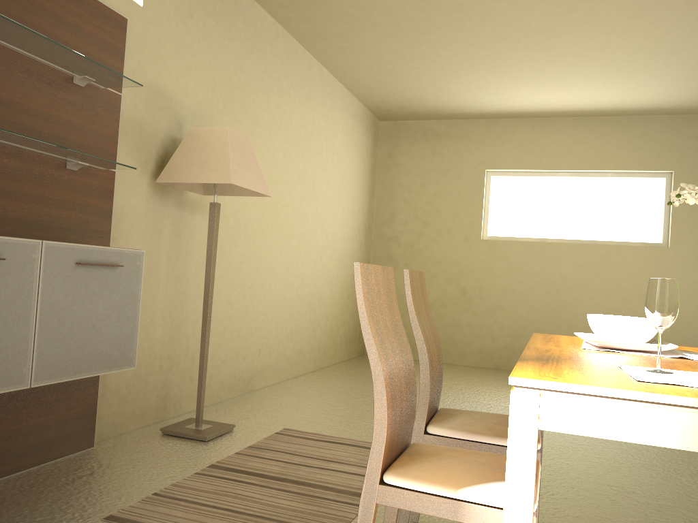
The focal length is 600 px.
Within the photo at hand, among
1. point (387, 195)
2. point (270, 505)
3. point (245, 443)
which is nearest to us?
point (270, 505)

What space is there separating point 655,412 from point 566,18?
4.04 meters

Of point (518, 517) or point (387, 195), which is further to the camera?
point (387, 195)

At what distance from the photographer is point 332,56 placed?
5.58 m

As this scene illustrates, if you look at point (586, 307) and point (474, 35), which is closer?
point (474, 35)

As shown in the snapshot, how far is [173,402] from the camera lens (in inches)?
151

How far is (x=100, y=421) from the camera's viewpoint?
3.23 metres

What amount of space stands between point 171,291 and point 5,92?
1.56 metres

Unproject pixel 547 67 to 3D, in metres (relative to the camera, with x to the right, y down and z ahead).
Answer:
(1.81, -1.76, 5.49)

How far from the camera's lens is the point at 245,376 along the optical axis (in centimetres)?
473

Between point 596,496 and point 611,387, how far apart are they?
2.03 metres

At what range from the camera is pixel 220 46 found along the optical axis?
412 cm

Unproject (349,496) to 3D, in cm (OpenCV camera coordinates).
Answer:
(0, 104, 269)

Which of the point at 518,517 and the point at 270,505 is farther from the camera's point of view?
the point at 270,505

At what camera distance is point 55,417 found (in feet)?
9.45

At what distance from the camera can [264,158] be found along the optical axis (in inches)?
190

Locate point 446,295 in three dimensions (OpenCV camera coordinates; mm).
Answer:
(1184, 420, 7367)

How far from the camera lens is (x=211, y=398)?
4.27m

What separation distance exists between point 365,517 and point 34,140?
1.89m

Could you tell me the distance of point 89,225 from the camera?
9.90 feet

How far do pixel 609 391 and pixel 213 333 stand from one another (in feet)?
11.1

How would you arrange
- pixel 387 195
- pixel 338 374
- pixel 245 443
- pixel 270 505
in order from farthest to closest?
pixel 387 195 → pixel 338 374 → pixel 245 443 → pixel 270 505

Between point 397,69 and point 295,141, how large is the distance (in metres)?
1.29
